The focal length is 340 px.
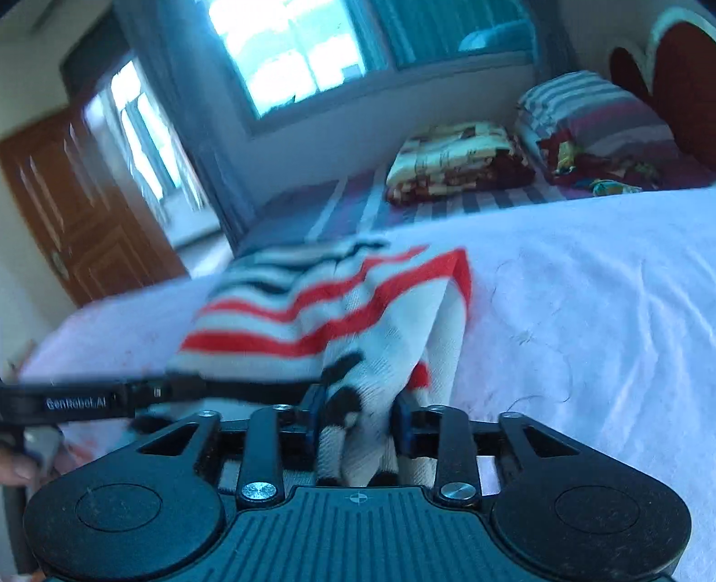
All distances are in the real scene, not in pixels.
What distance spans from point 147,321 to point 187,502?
0.426 meters

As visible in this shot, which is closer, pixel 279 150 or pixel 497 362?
pixel 497 362

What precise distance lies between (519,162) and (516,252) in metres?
0.896

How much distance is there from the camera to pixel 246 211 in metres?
1.835

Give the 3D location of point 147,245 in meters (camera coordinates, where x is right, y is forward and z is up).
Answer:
(-1.560, 2.158, 0.363)

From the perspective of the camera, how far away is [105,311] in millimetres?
521

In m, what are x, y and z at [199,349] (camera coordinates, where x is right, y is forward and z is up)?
(-0.094, 0.182, -0.033)

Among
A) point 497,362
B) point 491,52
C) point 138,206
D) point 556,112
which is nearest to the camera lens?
point 497,362

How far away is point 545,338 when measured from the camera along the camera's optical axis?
173mm

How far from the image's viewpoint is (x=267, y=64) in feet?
5.182

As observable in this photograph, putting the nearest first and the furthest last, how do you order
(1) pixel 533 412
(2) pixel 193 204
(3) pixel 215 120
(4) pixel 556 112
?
(1) pixel 533 412, (4) pixel 556 112, (3) pixel 215 120, (2) pixel 193 204

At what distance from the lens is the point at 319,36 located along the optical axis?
147.2cm

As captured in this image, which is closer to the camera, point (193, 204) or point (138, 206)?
point (138, 206)

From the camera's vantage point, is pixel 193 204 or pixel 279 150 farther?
pixel 193 204

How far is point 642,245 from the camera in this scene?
20.4cm

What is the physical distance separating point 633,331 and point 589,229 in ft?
0.432

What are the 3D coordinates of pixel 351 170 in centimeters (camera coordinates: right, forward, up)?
(-3.3, 171.1, 63.6)

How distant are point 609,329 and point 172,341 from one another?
38.4 cm

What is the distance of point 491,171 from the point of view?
3.211ft

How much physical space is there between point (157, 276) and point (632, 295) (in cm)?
262.3

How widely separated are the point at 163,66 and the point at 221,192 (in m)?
0.845

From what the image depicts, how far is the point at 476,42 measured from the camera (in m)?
1.386

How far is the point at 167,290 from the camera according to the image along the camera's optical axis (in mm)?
452
